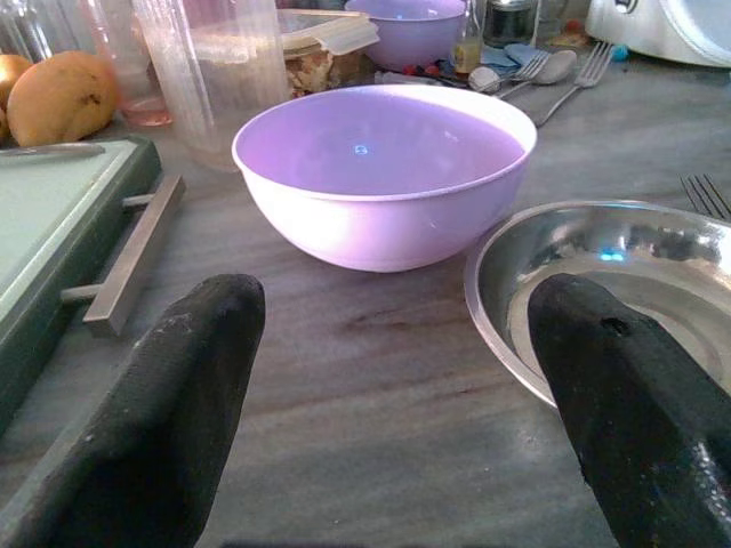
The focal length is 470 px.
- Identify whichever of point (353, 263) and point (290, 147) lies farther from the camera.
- point (290, 147)
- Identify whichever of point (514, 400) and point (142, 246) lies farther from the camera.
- point (142, 246)
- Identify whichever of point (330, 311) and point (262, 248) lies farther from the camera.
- point (262, 248)
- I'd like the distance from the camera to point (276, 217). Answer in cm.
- 18.9 cm
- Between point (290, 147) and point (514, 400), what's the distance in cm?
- 16.8 cm
